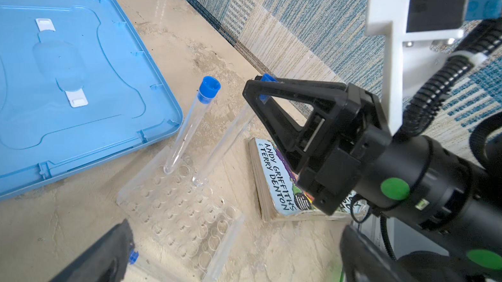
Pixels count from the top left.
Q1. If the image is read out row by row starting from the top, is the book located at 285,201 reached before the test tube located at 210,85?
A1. no

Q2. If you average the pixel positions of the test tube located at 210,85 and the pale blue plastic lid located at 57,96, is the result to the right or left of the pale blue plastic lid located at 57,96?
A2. right

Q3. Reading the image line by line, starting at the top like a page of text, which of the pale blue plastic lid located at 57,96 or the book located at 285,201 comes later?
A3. the book

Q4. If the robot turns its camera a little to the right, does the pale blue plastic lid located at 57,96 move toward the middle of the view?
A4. no

